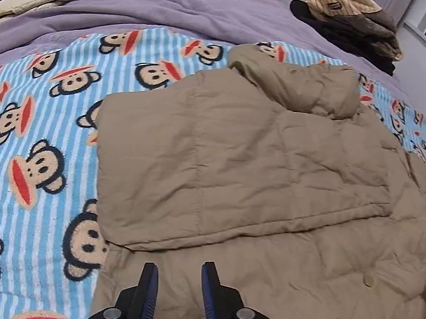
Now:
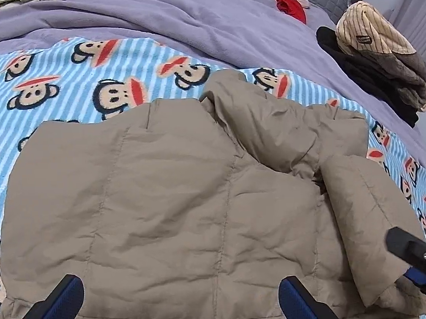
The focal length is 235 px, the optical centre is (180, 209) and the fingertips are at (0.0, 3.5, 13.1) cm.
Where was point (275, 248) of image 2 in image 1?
[321, 162]
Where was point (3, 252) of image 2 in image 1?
[103, 205]
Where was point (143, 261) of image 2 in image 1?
[242, 177]
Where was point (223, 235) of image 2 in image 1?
[285, 156]
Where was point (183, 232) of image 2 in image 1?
[259, 156]
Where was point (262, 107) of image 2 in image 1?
[280, 68]
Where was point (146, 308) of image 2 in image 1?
[255, 211]
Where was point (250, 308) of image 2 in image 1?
[320, 205]
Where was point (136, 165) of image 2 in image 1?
[212, 113]
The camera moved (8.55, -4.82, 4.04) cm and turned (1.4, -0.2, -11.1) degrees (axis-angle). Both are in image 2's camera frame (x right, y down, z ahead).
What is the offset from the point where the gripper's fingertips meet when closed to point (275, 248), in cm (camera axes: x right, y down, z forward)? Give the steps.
In image 1: (321, 162)
Lens distortion: too large to triangulate
Depth ≈ 18.5 cm
Right of the camera ≈ 8.1 cm
Down from the camera ≈ 3.3 cm
Offset = (right, down, depth) − fingertips = (8.1, 3.3, 18.5) − (0.0, 3.5, 13.1) = (8.1, -0.2, 5.4) cm
Between the fingers? no
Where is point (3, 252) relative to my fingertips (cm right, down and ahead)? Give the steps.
In image 1: (103, 205)
Lens distortion: too large to triangulate
Depth ≈ 14.8 cm
Right of the camera ≈ -14.3 cm
Down from the camera ≈ 3.5 cm
Offset = (right, down, depth) − fingertips = (-14.3, 3.5, 14.8) − (0.0, 3.5, 13.1) = (-14.3, 0.0, 1.7) cm
Between the fingers? no
